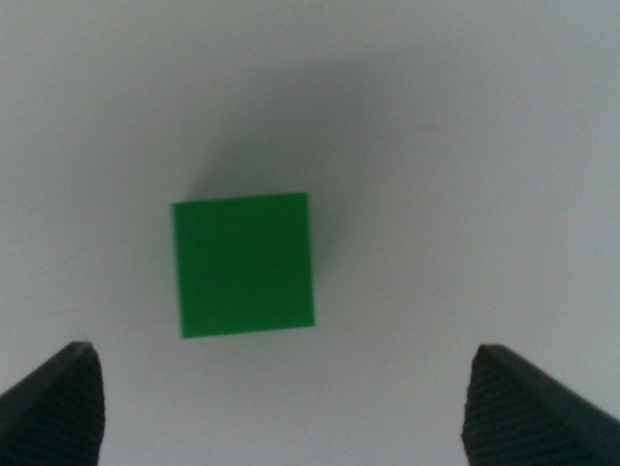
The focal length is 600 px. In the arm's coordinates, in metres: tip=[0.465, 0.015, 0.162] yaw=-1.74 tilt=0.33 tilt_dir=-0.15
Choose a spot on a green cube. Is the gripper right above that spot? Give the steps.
Green cube: at (242, 234)
Where the gripper would land: (272, 307)
Error right in the picture ≈ -0.011 m
Error up in the picture ≈ 0.025 m
Picture right, in the arm's axes = (cos(yaw), sin(yaw)) = (cos(-1.74), sin(-1.74)) = (-0.168, -0.986)
Picture up, in the arm's axes = (-sin(yaw), cos(yaw)) = (0.986, -0.168)
Move = error right × picture right + error up × picture up = -0.011 × (-0.168, -0.986) + 0.025 × (0.986, -0.168) = (0.026, 0.007) m
New position = tip + move = (0.465, 0.015) + (0.026, 0.007) = (0.491, 0.022) m
Distance to move = √(0.026² + 0.007²) = 0.027 m
Lined up (within 0.02 m)? 0.027 ≥ 0.02, so no
